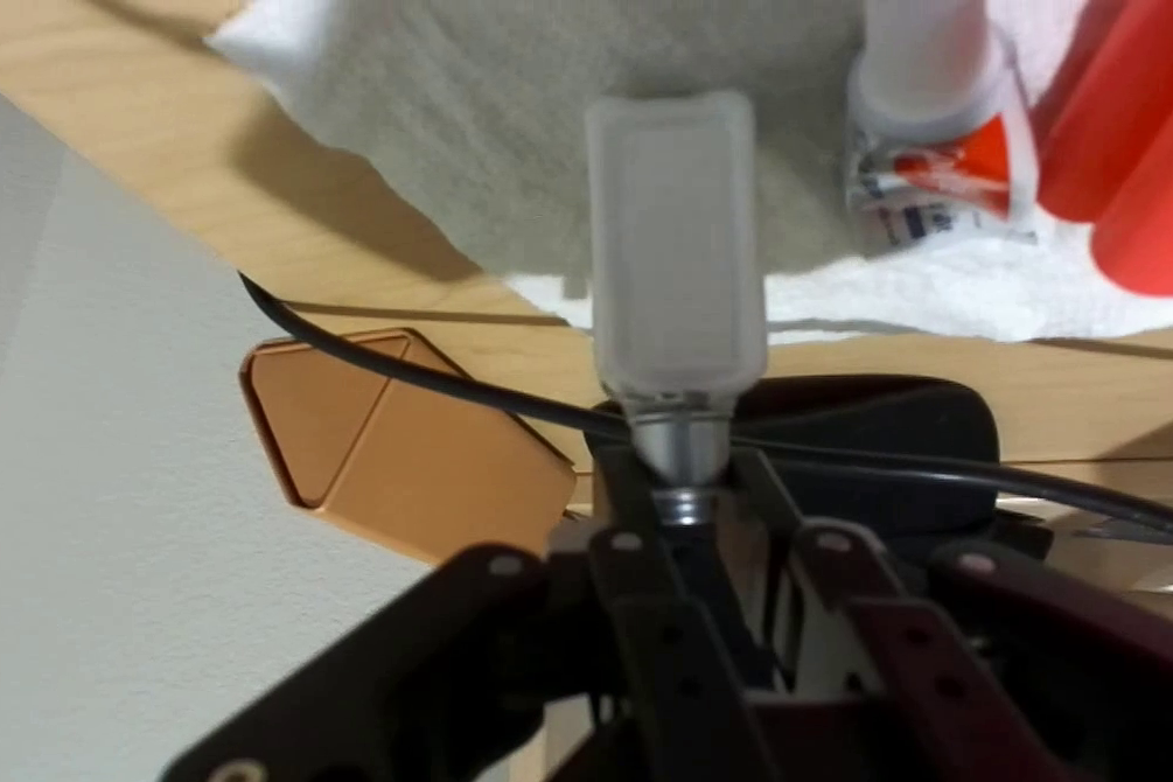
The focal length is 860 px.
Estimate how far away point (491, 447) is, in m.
0.343
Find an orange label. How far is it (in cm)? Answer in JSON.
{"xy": [985, 153], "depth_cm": 14.6}
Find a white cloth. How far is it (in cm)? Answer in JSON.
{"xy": [500, 153], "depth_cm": 18.6}
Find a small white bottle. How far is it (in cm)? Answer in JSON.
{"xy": [677, 244], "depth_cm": 15.9}
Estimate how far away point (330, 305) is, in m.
0.271
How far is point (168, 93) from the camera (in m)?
0.179
